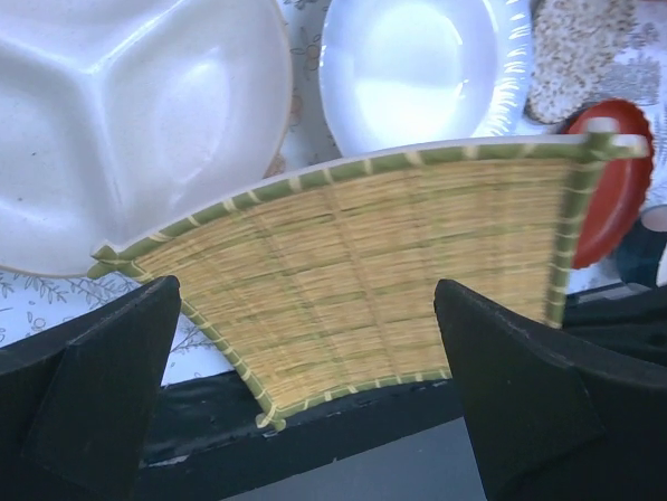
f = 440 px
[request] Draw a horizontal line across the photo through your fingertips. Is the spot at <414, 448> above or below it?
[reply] below
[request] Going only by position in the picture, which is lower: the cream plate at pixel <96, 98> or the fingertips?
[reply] the fingertips
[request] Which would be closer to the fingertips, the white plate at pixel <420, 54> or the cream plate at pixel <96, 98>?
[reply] the cream plate
